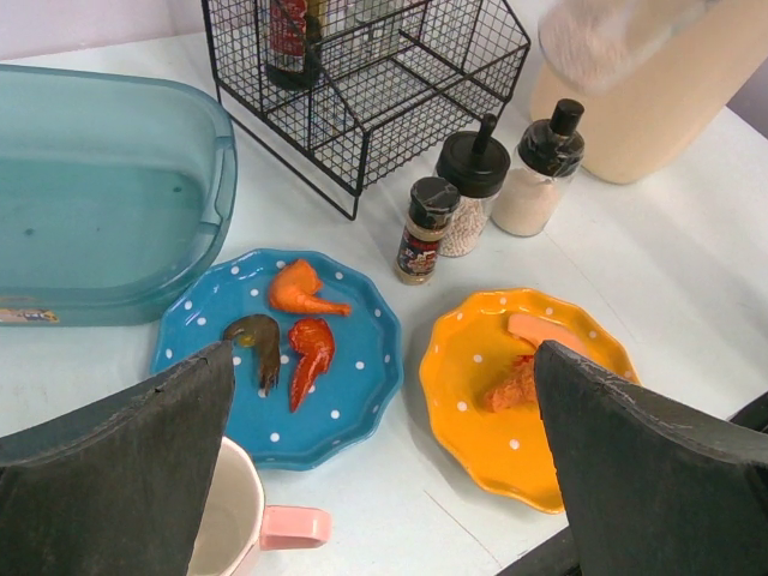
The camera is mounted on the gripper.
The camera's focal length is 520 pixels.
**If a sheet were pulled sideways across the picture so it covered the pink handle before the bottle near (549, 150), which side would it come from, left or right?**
left

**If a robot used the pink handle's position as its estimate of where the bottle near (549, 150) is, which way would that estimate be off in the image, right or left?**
left

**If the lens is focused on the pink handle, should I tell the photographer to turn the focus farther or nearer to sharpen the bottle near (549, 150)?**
farther

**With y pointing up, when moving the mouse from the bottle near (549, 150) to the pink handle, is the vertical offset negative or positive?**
negative

